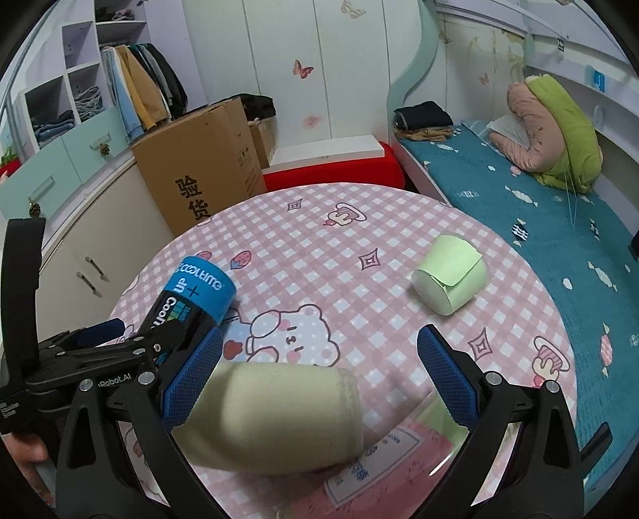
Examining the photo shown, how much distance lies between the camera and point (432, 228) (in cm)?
27.8

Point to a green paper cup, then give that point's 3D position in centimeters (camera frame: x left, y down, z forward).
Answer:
[449,280], at (-9.5, 1.7, 16.1)

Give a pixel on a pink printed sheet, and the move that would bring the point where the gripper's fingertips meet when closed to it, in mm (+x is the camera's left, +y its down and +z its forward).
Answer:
[383, 459], offset (-30, 63, -42)

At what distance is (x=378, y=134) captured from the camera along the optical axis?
144.8cm

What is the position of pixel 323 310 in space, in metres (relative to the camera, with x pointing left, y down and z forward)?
(-0.003, 0.049, 0.224)

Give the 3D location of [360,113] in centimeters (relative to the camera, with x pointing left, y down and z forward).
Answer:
(-25.7, -91.1, 134.7)

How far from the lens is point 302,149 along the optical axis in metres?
1.402

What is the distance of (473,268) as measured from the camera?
0.161 metres

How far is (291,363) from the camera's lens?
0.191 m

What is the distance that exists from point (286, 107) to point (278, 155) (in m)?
0.322

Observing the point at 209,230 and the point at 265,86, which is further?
the point at 265,86

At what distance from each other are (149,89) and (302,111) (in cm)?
92.5

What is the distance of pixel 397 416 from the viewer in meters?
0.144

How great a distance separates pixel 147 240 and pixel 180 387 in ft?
3.579

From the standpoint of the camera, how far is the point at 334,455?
0.095m

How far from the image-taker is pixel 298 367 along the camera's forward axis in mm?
129

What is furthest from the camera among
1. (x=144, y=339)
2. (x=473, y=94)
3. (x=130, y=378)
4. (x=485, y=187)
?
(x=473, y=94)

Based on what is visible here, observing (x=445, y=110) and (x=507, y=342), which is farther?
(x=445, y=110)

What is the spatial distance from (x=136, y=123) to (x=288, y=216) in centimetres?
106.1

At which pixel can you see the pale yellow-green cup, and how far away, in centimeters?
[280, 415], 10.1 centimeters
